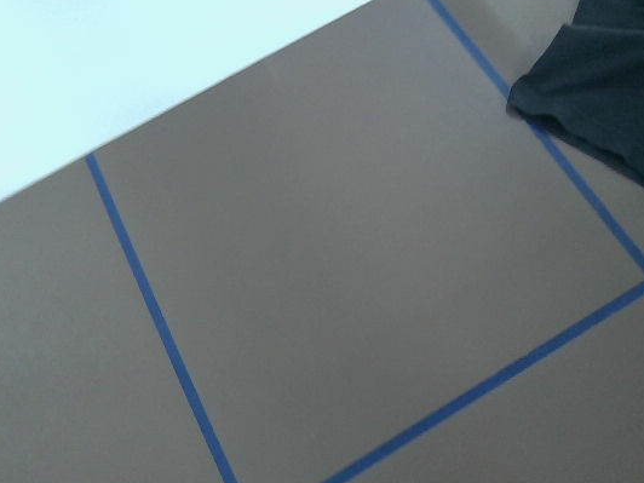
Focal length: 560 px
Measured from the camera, the spot at pixel (477, 5) is 23.7 inches away.
Measured point to point, the spot at pixel (401, 427) and the spot at pixel (477, 5) are 17.5 inches apart.
The distance of the spot at pixel (493, 229) from the spot at pixel (270, 283) is about 8.4 inches.
Relative to the camera, the spot at pixel (493, 229) sits at a depth of 20.2 inches.
The range from the camera to the spot at pixel (57, 133) is 29.1 inches.
The spot at pixel (95, 309) appears at a camera distance of 21.4 inches.
